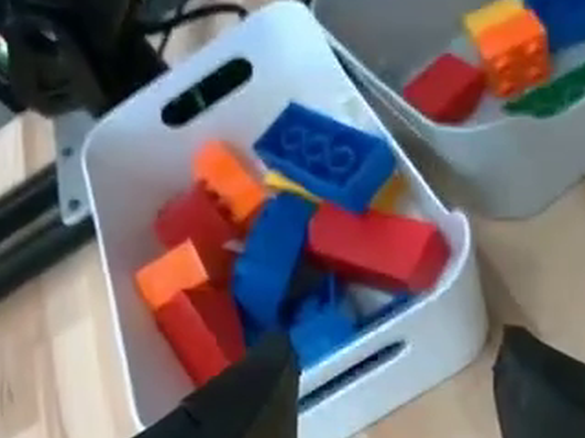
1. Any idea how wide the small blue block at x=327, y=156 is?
0.034 m
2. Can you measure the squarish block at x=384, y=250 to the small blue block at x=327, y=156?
0.050 m
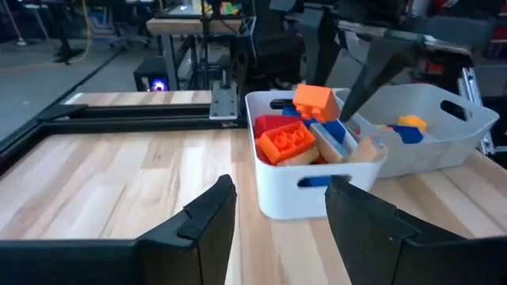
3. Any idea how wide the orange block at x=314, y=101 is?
0.028 m
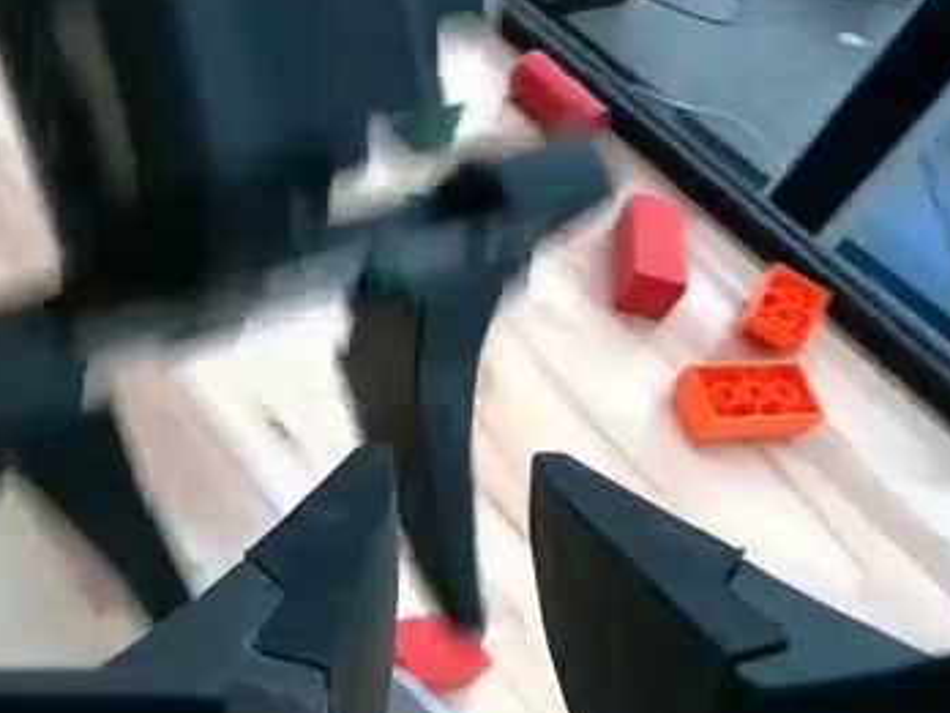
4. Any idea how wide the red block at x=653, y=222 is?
0.037 m
